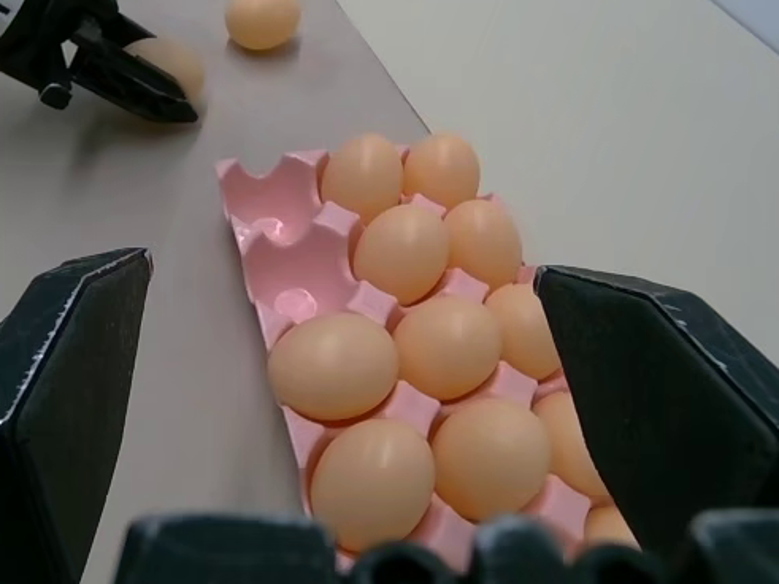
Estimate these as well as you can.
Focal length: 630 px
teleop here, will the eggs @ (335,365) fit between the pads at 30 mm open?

No.

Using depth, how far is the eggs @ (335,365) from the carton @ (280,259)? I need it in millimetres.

Approx. 81 mm.

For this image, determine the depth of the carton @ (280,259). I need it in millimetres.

Approx. 282 mm.

